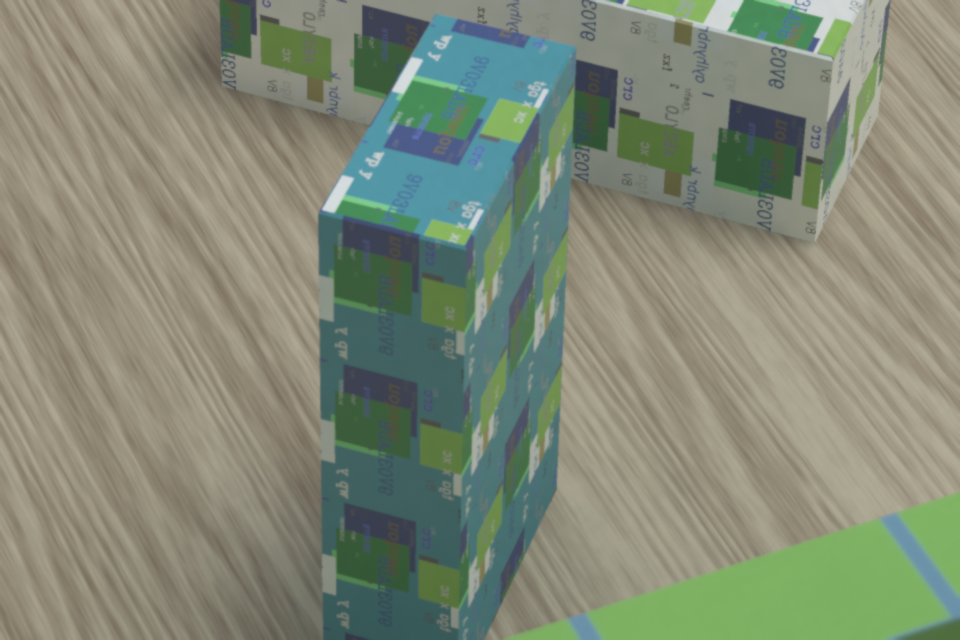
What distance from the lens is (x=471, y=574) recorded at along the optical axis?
1078mm

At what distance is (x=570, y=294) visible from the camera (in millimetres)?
1221

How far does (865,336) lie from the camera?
120.9cm

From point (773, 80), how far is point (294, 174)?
6.31 inches

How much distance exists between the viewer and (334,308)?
3.330 ft

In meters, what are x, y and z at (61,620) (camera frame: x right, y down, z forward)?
(-0.117, 0.084, 1.117)

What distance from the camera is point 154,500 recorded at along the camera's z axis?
1.152m

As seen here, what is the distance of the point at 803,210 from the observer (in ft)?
4.044

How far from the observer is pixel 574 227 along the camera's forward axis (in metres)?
1.244

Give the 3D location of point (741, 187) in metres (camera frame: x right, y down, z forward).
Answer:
(0.081, -0.041, 1.236)

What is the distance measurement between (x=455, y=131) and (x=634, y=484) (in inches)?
7.06

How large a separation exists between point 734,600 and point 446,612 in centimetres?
56.5

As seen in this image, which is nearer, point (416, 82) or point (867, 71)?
point (416, 82)

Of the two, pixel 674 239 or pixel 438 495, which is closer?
pixel 438 495

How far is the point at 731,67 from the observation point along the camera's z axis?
120.6 cm

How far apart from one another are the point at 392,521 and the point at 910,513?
1.771 feet

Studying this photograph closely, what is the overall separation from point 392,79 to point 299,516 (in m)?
0.176

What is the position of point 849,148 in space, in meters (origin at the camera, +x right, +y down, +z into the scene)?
(0.116, -0.054, 1.254)

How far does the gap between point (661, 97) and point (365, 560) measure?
0.719 feet

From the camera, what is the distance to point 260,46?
4.176 feet
